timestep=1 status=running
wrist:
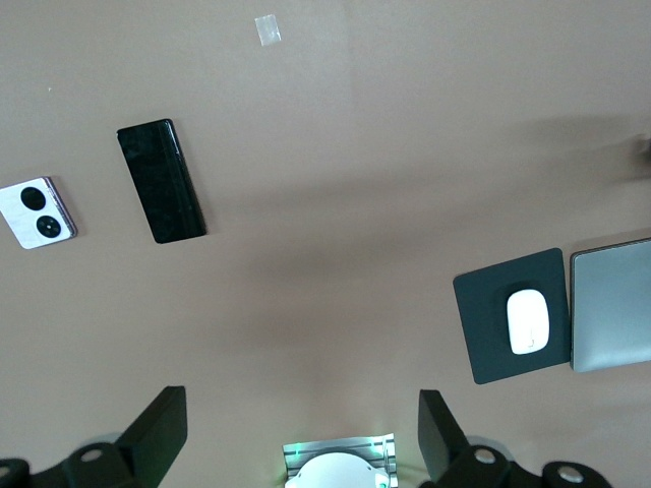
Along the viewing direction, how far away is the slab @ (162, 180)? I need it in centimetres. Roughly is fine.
52 cm

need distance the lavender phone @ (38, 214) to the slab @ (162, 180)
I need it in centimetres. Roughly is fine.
17 cm

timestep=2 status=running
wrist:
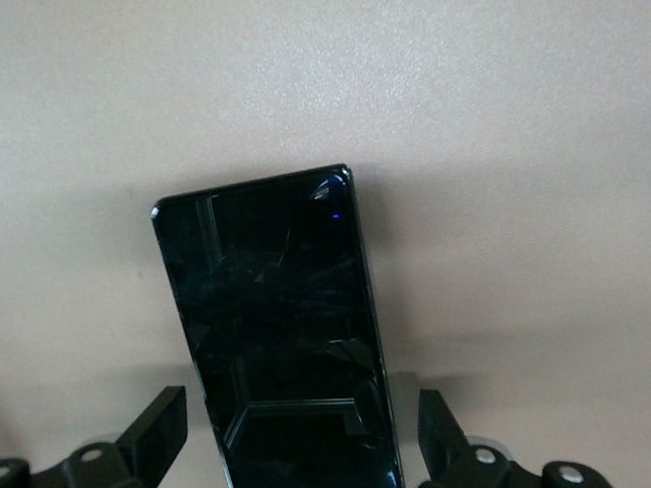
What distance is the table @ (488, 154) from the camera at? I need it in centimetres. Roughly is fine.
13 cm

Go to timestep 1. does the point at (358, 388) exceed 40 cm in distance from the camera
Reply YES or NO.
YES

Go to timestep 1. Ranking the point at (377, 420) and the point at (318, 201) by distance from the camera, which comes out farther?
the point at (377, 420)

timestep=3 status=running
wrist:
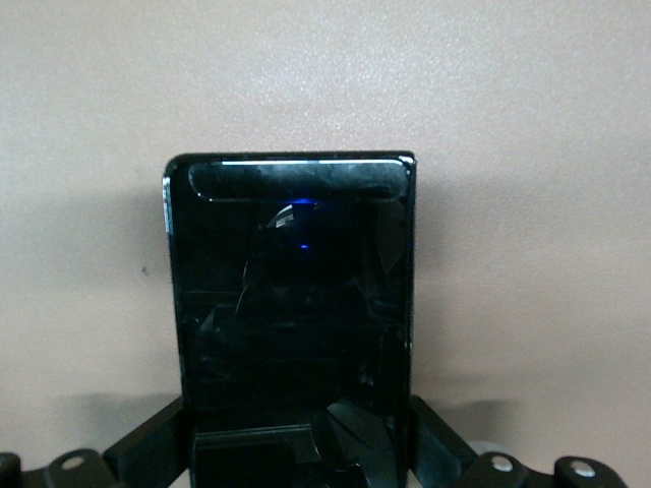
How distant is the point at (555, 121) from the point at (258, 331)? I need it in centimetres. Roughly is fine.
11 cm

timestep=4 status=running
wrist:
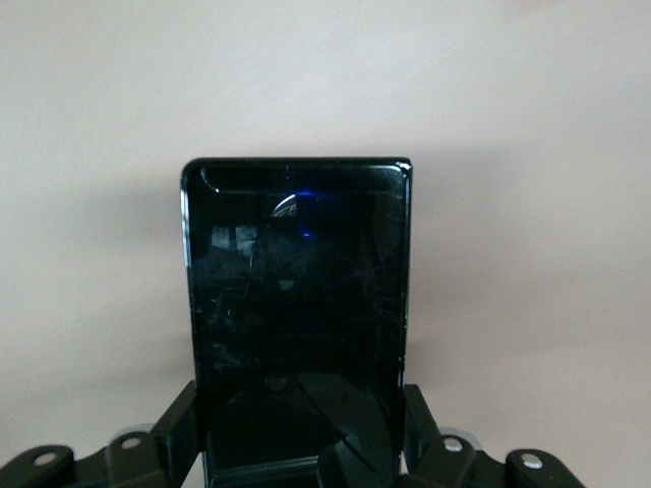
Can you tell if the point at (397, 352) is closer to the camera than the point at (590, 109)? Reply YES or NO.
YES

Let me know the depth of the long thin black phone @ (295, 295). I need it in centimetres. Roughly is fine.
12 cm

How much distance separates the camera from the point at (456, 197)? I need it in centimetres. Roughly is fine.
17 cm

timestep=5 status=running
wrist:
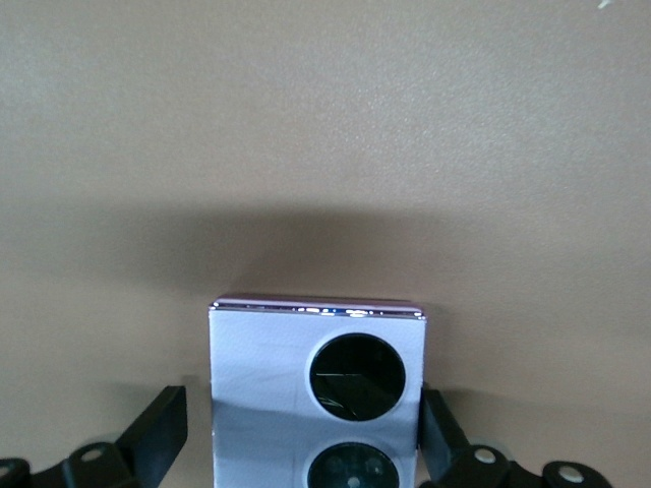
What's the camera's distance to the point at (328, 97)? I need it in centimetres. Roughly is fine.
13 cm

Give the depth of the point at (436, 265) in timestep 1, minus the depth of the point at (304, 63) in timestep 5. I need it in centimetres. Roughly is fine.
44 cm

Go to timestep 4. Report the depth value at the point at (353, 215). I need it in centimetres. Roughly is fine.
11 cm

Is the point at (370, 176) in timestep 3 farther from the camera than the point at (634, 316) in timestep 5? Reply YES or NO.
NO

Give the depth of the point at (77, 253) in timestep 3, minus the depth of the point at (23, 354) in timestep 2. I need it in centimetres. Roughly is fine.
-3 cm

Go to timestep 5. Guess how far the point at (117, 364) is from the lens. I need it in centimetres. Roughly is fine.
15 cm

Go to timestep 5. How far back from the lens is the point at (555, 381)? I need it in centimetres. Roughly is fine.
14 cm

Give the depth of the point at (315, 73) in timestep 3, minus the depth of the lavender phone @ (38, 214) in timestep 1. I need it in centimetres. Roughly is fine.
-41 cm

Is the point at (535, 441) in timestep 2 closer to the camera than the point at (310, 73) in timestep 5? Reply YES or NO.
NO

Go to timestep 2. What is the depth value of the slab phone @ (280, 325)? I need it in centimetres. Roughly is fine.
13 cm

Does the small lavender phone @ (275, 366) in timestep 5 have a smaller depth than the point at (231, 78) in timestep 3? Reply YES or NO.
NO

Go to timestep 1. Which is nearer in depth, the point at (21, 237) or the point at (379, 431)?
the point at (21, 237)

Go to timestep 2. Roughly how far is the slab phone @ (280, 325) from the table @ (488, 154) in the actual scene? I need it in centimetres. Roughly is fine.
9 cm

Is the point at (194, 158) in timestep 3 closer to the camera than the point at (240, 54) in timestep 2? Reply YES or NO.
YES

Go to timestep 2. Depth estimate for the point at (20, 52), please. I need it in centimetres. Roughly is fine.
13 cm

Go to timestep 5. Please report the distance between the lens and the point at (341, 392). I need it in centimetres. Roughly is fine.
13 cm

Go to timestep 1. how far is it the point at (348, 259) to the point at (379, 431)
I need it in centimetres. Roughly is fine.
32 cm

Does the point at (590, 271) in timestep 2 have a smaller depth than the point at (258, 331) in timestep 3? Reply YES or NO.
NO

